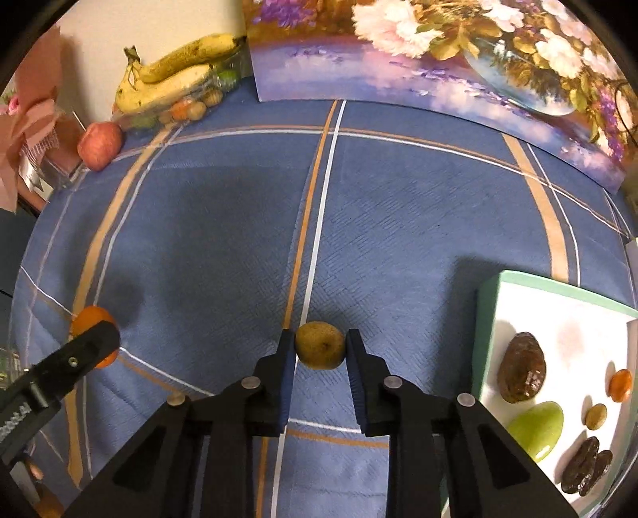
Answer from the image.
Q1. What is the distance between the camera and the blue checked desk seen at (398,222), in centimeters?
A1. 15.5 cm.

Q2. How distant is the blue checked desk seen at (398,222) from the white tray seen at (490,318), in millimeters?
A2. 85 mm or so.

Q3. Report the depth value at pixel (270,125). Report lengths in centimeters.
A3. The camera is 20.5 cm from pixel (270,125).

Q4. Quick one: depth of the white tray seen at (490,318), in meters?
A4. It's 0.106 m away.

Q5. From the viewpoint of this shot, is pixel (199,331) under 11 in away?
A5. Yes

